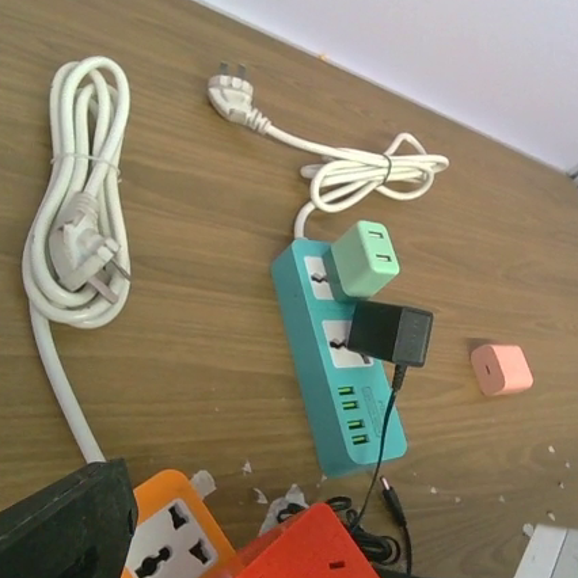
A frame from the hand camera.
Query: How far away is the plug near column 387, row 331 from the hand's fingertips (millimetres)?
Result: 224mm
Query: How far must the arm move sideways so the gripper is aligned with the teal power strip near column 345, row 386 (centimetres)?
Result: Left by 1.5cm
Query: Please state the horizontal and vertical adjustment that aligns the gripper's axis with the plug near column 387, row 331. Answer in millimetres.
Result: Right by 10mm; down by 82mm
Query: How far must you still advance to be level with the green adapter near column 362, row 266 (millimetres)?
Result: 246mm
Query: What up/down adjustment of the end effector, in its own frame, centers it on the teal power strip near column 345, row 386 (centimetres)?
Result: Down by 12.0cm
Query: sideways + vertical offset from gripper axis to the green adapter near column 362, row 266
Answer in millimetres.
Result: Left by 4mm; down by 55mm
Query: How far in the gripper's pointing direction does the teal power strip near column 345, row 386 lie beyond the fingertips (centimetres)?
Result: 20.7cm
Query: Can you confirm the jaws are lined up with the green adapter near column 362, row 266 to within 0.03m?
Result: No
